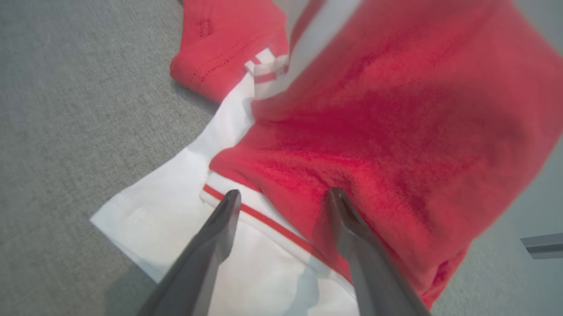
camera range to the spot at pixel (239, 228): 10.7 cm
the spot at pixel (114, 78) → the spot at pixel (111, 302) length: 11.6 cm
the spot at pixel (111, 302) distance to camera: 9.0 cm
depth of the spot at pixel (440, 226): 8.2 cm
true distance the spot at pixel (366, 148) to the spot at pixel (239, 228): 7.1 cm
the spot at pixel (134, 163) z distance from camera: 11.1 cm
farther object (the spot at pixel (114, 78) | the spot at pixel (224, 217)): the spot at pixel (114, 78)
